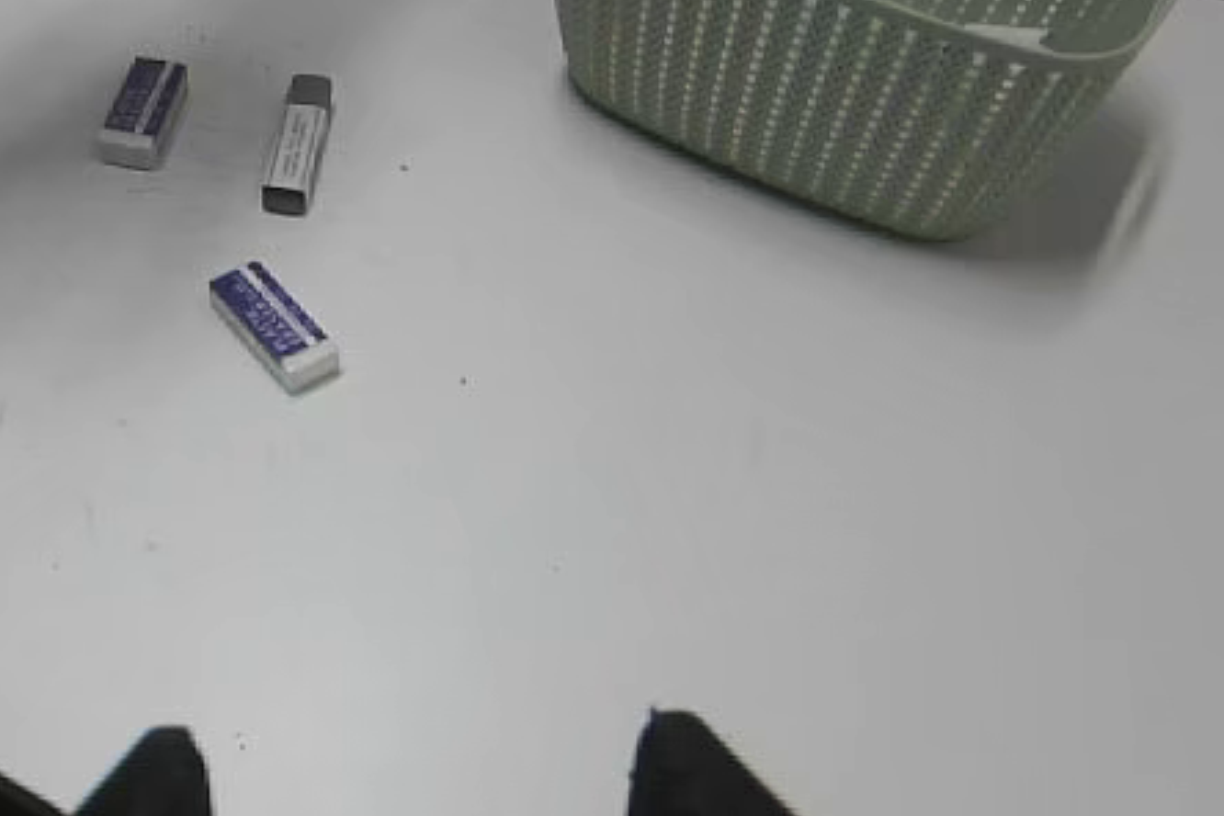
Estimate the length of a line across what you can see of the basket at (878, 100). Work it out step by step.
Physical span ~ 18.1 cm
Edges: (574, 88), (1109, 88)
Span in pixels = 1109 - 574 = 535 px
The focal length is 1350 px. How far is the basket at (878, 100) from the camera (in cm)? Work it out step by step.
Depth = focal length * physical span / span in pixels = 1350 * 18.1 / 535 = 45.7 cm
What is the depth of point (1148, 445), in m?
0.435
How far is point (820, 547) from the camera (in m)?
0.404
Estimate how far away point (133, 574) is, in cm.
38.5
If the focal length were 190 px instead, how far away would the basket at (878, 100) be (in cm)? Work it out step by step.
Depth = focal length * physical span / span in pixels = 190 * 18.1 / 535 = 6.4 cm
